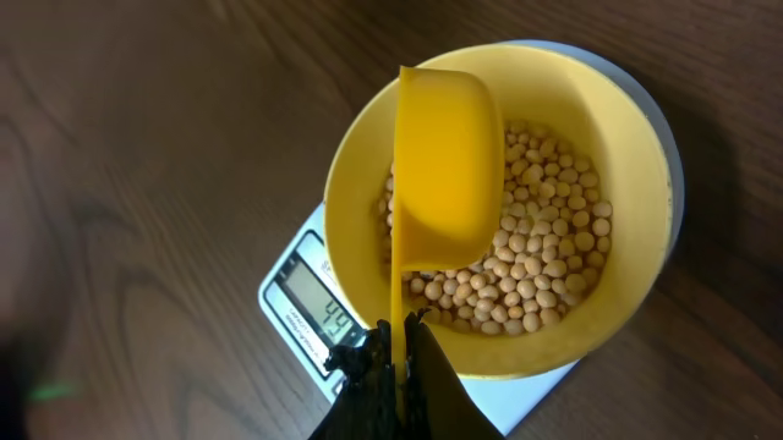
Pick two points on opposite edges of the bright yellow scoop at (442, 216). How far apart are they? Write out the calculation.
Physical size: about 2.9 cm
Endpoints: (393, 215), (499, 219)
Apparent size = sqrt((499 - 393)^2 + (219 - 215)^2) = 106 px
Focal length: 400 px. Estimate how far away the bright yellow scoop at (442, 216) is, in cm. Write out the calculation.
Depth = focal length * physical size / apparent size = 400 * 2.9 / 106 = 10.9 cm
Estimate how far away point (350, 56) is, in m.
0.283
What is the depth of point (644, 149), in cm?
12.4
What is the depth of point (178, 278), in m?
0.299
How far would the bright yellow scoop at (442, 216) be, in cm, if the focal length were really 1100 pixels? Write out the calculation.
Depth = focal length * physical size / apparent size = 1100 * 2.9 / 106 = 30.1 cm
